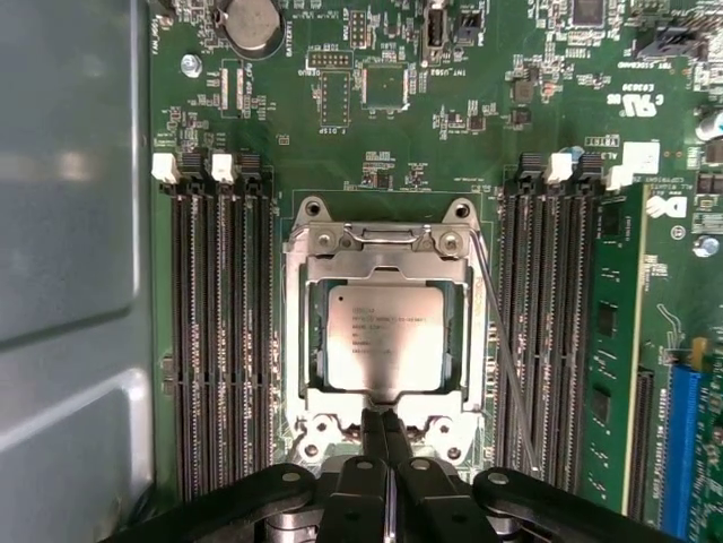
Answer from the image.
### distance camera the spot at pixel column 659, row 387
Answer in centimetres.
17.5 cm, roughly.

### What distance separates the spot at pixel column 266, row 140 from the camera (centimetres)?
Depth: 17.0 cm.

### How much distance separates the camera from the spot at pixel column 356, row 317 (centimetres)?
It's about 16.6 cm away.

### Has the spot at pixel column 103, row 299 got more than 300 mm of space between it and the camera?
Nope.

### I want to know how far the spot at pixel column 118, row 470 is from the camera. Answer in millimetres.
I'd estimate 166 mm.

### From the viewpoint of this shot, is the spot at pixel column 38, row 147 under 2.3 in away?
Nope.

